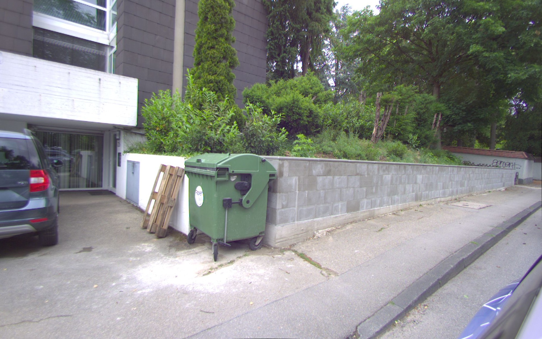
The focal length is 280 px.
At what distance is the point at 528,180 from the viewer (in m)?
19.9

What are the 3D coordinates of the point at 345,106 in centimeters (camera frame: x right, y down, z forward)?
(339, -250, 1218)

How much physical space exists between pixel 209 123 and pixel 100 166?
6.84 meters

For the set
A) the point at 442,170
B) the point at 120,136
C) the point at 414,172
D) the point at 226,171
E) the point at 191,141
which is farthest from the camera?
the point at 442,170

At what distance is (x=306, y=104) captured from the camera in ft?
23.9

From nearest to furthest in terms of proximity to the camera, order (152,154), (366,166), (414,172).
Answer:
(366,166)
(152,154)
(414,172)

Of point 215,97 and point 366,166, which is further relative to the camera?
point 366,166

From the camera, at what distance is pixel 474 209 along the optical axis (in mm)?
8057

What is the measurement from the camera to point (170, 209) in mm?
4972

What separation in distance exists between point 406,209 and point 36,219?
25.0ft

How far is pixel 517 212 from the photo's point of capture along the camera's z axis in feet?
25.5

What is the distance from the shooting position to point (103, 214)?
6.23m

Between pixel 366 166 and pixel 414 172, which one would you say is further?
pixel 414 172

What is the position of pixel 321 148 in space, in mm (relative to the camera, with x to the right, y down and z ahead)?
(1604, -495, 8248)

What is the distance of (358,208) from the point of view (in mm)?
6012

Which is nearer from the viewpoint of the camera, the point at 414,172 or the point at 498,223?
the point at 498,223

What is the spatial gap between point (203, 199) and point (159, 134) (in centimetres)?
388

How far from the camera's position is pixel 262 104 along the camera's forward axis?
7.64 metres

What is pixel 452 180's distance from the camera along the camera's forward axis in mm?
9980

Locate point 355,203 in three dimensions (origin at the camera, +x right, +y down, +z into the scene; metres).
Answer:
(1.87, 0.76, 5.93)

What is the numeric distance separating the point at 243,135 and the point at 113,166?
5.91 metres

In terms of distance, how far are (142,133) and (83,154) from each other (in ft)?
9.49

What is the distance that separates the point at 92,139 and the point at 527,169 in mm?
27004
